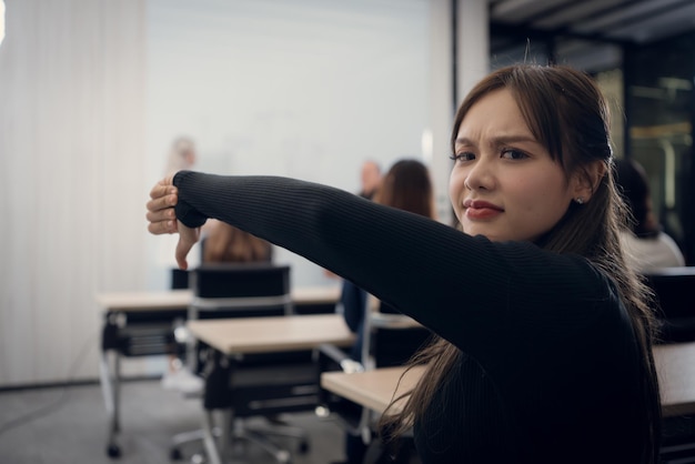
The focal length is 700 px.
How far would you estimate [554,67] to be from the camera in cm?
93

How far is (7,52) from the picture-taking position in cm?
496

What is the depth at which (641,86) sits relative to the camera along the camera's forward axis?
7168 mm

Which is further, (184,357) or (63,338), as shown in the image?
(63,338)

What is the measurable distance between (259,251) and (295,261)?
2.22 meters

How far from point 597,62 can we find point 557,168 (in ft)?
23.2

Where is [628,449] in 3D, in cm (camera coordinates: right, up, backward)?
(32, -24, -79)

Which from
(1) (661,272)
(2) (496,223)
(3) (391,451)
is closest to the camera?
(2) (496,223)

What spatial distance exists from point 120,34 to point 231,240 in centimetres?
250

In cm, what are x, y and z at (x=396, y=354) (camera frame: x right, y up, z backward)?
(16, -39, -221)

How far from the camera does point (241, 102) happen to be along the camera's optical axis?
5.71 m

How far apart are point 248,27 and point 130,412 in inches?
125

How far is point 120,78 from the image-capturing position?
210 inches

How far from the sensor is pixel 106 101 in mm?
5309

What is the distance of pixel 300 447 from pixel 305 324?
100 cm

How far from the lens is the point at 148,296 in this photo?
3.90 m

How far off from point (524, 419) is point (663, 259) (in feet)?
8.95

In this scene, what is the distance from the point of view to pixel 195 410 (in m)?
4.52

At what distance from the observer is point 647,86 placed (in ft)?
23.4

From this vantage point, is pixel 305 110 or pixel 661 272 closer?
pixel 661 272

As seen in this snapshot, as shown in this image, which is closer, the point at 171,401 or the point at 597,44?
the point at 171,401

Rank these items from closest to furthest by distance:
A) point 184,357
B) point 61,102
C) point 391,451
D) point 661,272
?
point 391,451
point 661,272
point 184,357
point 61,102

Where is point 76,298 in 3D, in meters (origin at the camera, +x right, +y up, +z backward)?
(-2.04, -0.50, -5.25)
